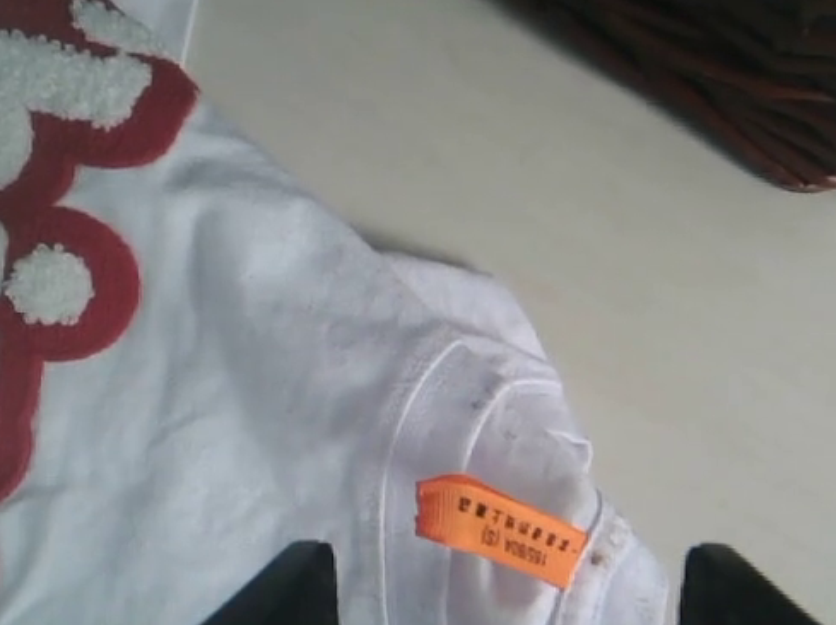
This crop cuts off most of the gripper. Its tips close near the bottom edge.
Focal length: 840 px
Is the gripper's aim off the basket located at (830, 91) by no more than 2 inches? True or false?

False

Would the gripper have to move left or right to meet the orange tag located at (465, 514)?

Left

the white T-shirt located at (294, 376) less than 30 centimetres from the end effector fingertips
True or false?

True

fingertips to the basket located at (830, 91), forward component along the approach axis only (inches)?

4.9 inches

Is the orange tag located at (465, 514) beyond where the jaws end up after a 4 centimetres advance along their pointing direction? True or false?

True

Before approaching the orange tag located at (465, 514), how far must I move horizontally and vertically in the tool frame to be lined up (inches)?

Left: 0.4 inches; down: 1.2 inches

